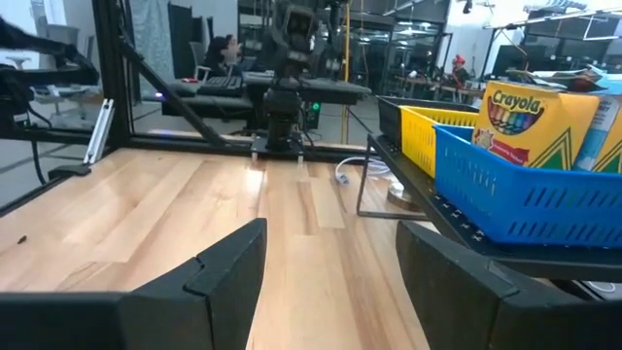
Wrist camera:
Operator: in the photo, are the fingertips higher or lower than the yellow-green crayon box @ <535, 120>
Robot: The fingertips are lower in the photo.
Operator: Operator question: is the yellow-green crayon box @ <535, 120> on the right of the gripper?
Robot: yes
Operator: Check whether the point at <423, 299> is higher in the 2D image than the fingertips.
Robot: No.
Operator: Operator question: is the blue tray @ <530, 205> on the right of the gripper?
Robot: yes
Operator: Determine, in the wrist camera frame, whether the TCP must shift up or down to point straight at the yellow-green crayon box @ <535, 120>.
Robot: Looks like up.
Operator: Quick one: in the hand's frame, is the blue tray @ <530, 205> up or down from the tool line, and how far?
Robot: You'd move 29 mm down.
